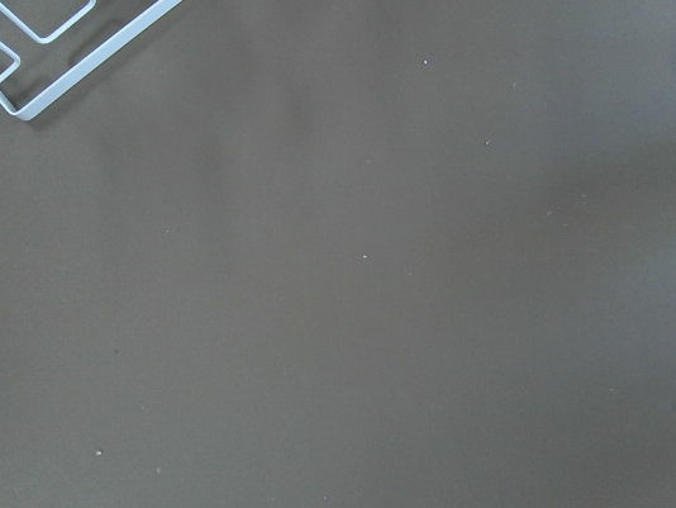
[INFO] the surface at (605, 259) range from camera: 37.1 cm
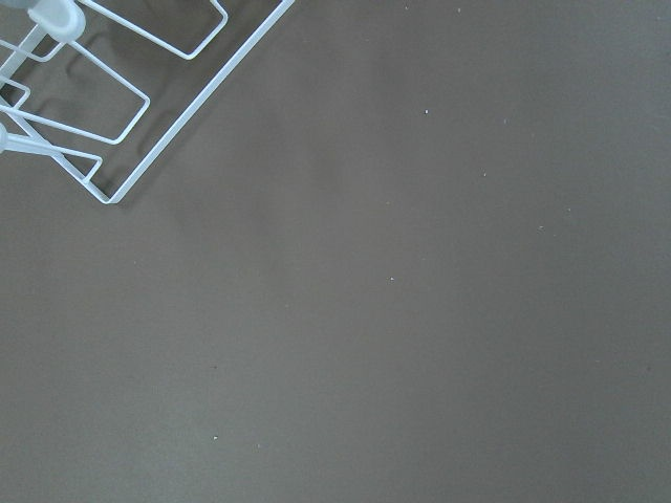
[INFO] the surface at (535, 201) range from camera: 37.8 cm
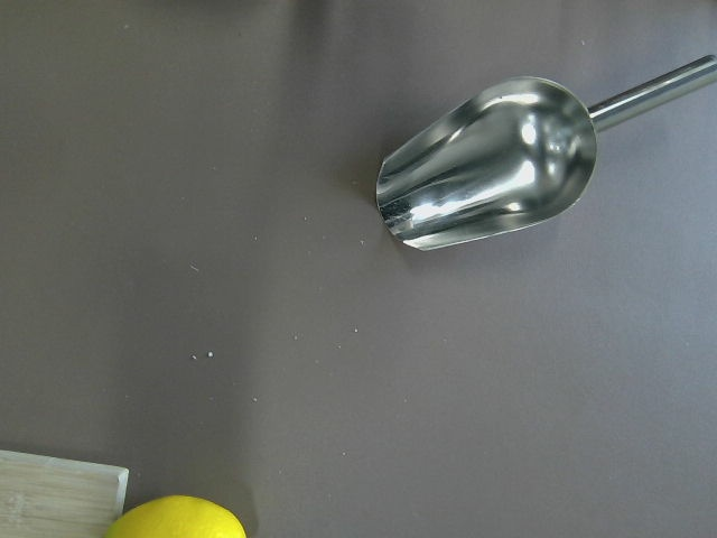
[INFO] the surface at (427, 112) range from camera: 38.2 cm
